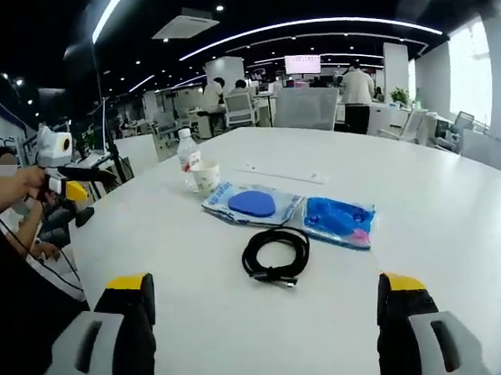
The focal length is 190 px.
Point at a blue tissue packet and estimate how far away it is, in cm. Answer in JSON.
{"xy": [340, 224], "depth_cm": 31.4}
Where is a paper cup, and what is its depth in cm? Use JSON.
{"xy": [206, 170], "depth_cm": 45.3}
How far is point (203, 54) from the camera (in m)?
4.413
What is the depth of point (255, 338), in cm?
19.1
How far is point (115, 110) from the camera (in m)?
4.192
